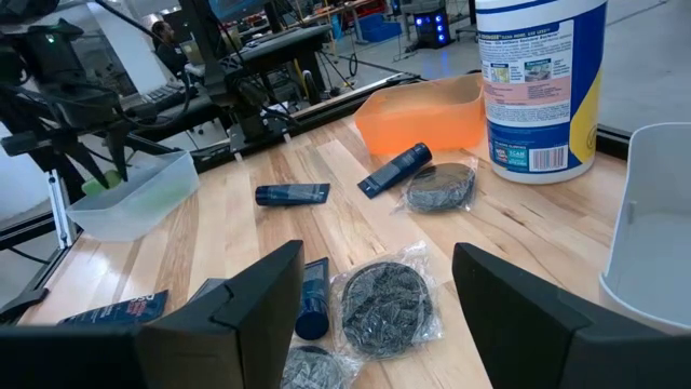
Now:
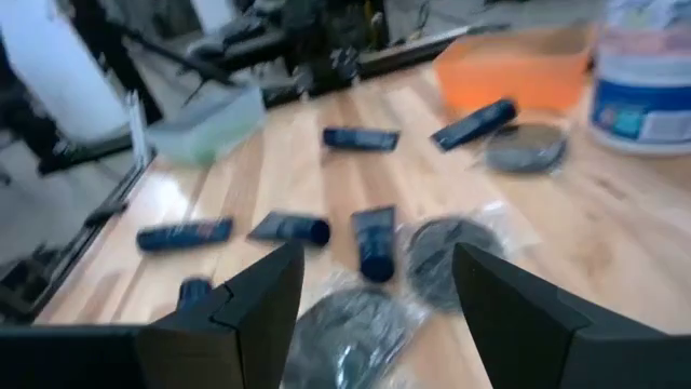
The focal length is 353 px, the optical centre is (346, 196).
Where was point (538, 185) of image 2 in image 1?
[453, 221]
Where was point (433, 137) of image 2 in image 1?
[360, 186]
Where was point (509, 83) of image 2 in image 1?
[421, 130]
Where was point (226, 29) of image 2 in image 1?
[156, 94]
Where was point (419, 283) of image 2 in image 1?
[352, 333]
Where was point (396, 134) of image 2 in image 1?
[327, 186]
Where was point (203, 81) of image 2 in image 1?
[134, 149]
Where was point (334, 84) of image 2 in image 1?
[265, 143]
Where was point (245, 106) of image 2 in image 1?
[177, 172]
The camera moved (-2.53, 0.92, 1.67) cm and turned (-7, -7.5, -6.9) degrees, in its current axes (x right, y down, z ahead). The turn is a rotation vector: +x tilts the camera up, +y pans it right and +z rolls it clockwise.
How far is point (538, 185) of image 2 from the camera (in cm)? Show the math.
Same point in image 1: (453, 221)
Lens distortion: small
With the camera's turn undone = (453, 221) rotated by (7, 7.5, 6.9) degrees = (504, 194)
Shift in x = 504 − 538 = -34 px
Pixels from centre = 504 − 346 = 158 px
Depth = (focal length × move right − pixels from centre × move ahead) ÷ shift = (353 × (-2.53) − 158 × 1.67) ÷ (-34) = (-893.09 − 263.86) ÷ (-34) = -1156.95 ÷ (-34) = 34.0 cm
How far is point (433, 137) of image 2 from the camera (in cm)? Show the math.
Same point in image 1: (360, 186)
Lens distortion: small
With the camera's turn undone = (360, 186) rotated by (7, 7.5, 6.9) degrees = (411, 147)
Shift in x = 411 − 433 = -22 px
Pixels from centre = 411 − 346 = 65 px
Depth = (focal length × move right − pixels from centre × move ahead) ÷ shift = (353 × (-2.53) − 65 × 1.67) ÷ (-22) = (-893.09 − 108.55) ÷ (-22) = -1001.64 ÷ (-22) = 45.5 cm
